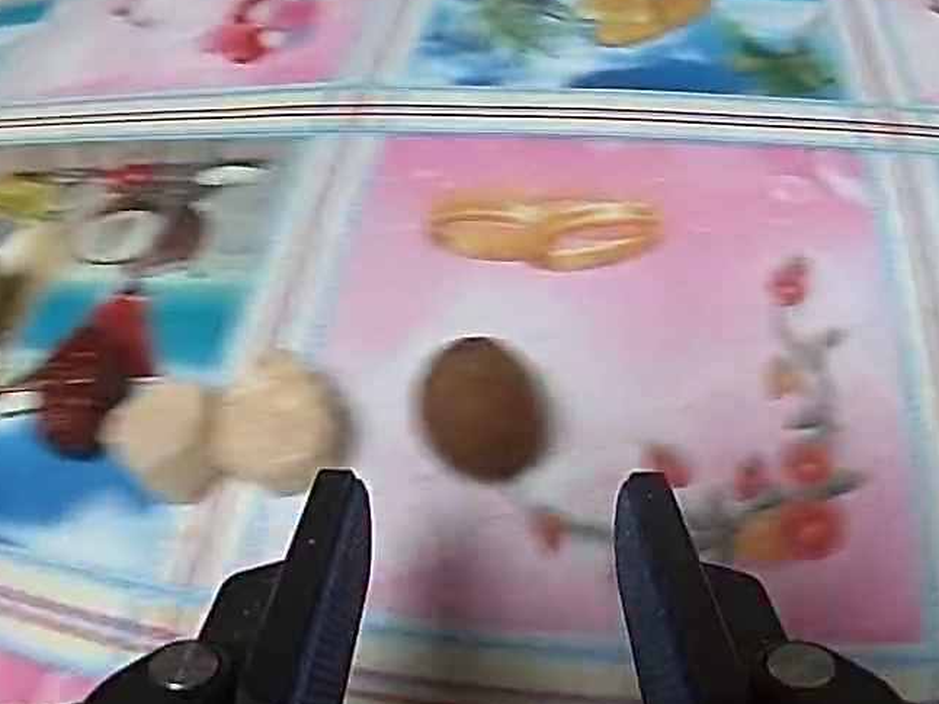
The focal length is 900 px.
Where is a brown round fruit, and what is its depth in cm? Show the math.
Position in the image: (484, 405)
Endpoints: (428, 448), (537, 375)
Apparent size = sqrt((537 - 428)^2 + (448 - 375)^2) = 131 px
True size: about 2.3 cm
Distance from the camera = focal length * true size / apparent size = 900 * 2.3 / 131 = 15.8 cm
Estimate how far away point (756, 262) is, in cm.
19.2
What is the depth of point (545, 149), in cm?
22.3
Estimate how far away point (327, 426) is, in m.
0.16
